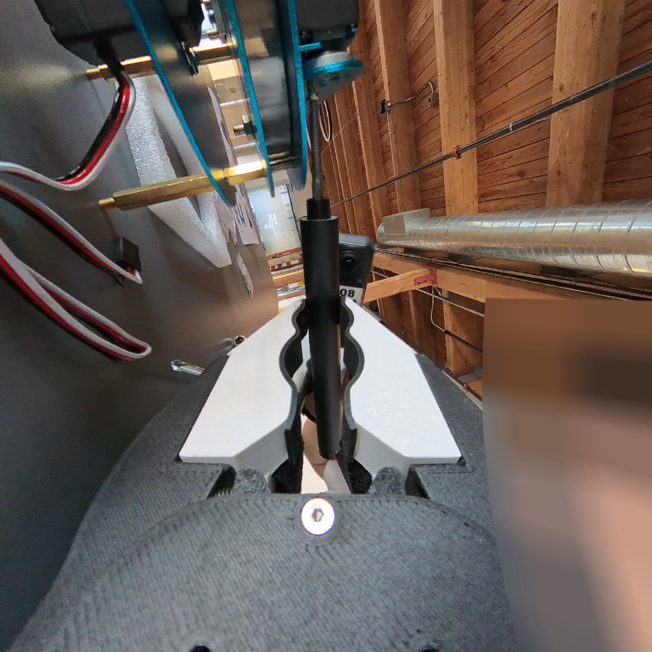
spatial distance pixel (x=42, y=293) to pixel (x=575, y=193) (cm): 260
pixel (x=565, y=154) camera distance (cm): 176
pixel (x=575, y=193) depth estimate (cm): 181
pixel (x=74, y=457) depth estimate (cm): 7
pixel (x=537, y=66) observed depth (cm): 204
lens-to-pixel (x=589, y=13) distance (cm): 151
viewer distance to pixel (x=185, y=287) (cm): 17
